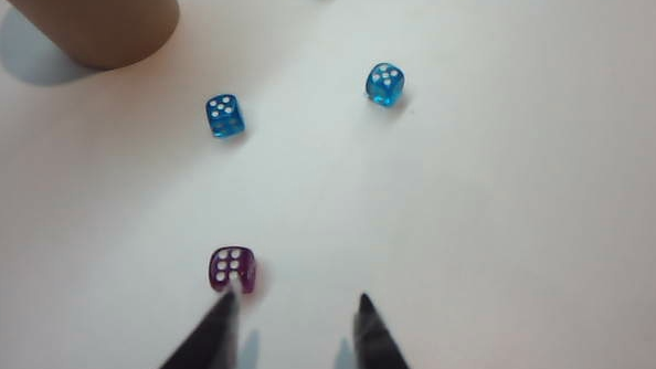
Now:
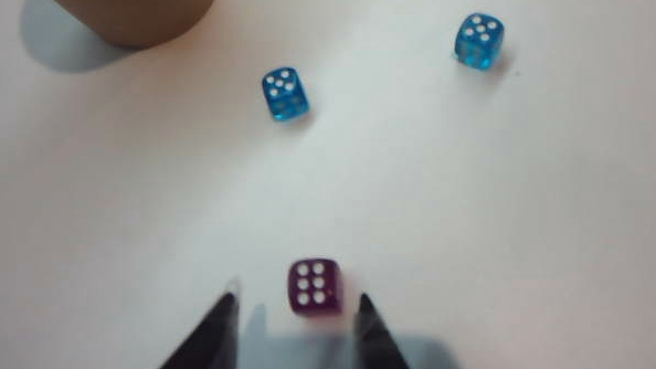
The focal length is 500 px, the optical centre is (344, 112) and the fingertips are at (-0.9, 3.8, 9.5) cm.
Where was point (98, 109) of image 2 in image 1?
[63, 119]
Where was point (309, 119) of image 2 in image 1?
[244, 138]
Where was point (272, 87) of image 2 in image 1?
[214, 110]
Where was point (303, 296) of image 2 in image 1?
[220, 275]
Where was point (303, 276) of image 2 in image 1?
[222, 259]
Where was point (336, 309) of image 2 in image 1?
[246, 287]
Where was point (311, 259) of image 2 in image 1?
[231, 246]
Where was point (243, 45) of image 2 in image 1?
[194, 73]
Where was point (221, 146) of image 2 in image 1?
[168, 155]
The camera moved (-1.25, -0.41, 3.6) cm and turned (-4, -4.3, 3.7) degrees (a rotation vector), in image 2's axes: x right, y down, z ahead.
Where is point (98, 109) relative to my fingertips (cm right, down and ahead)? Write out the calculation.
In image 1: (63, 119)
Lens distortion: small, but the shift is too small to rely on once the turn is undone
Depth ≈ 17.5 cm
Right of the camera = (x - centre x) * depth / focal length = (98 - 344) * 17.5 / 500 = -8.6 cm
Down from the camera = (y - centre y) * depth / focal length = (109 - 112) * 17.5 / 500 = -0.1 cm
From the fingertips = (right, down, depth) - fingertips = (-8.6, -0.1, 17.5) - (-0.9, 3.8, 9.5) = (-7.7, -3.9, 8.0) cm
Between the fingers? no
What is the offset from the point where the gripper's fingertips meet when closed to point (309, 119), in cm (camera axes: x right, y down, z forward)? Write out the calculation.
In image 1: (244, 138)
Lens distortion: small
With the camera's turn undone = (244, 138) rotated by (4, 4.3, -3.7) degrees = (283, 108)
Parallax in x = 283 - 309 = -26 px
Pixels from centre = 283 - 344 = -61 px
Depth = (focal length * move right - pixels from centre * move ahead) / parallax = (500 * (-1.25) - (-61) * 3.6) / (-26) = (-625 - (-219.6)) / (-26) = -405.4 / (-26) = 15.6 cm
Right of the camera = (x - centre x) * depth / focal length = (309 - 344) * 15.6 / 500 = -1.1 cm
Down from the camera = (y - centre y) * depth / focal length = (119 - 112) * 15.6 / 500 = 0.2 cm
From the fingertips = (right, down, depth) - fingertips = (-1.1, 0.2, 15.6) - (-0.9, 3.8, 9.5) = (-0.2, -3.6, 6.1) cm
Between the fingers? no
